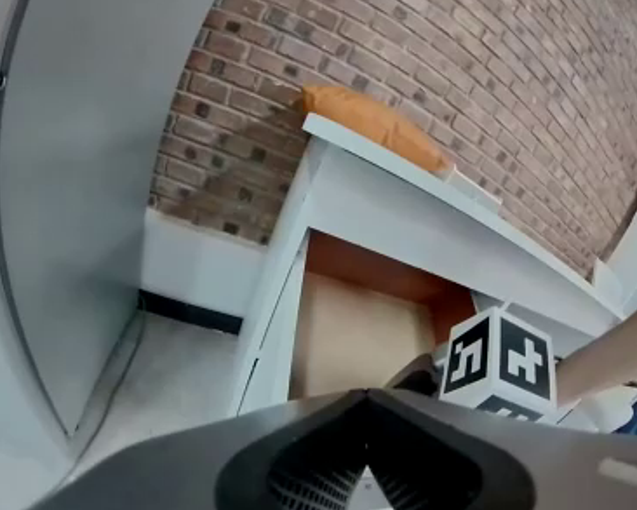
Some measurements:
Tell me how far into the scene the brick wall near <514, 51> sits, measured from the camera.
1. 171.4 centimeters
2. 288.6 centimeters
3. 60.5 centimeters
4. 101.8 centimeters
3. 60.5 centimeters
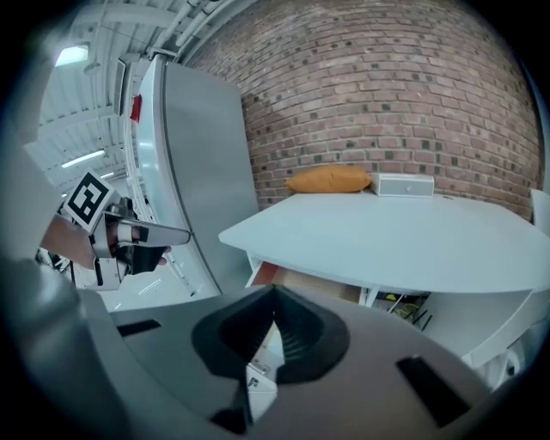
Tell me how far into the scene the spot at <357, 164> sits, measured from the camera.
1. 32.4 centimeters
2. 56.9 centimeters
2. 56.9 centimeters
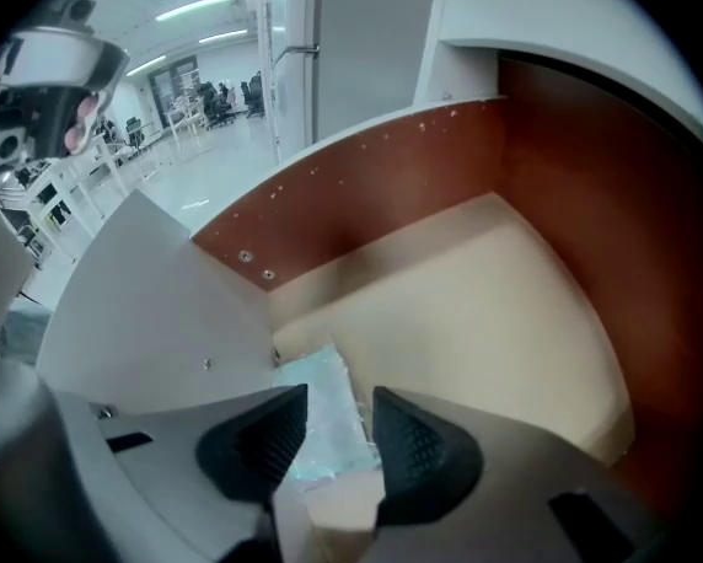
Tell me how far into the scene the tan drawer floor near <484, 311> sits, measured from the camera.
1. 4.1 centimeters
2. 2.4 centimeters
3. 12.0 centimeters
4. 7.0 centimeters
3. 12.0 centimeters
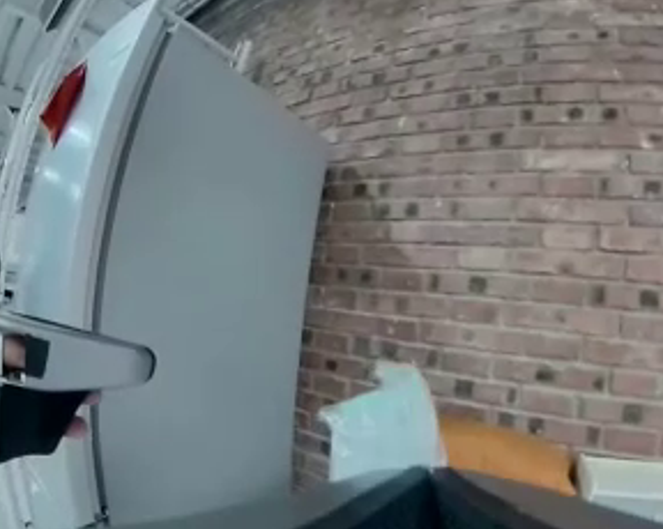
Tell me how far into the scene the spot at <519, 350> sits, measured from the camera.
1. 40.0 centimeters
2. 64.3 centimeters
2. 64.3 centimeters
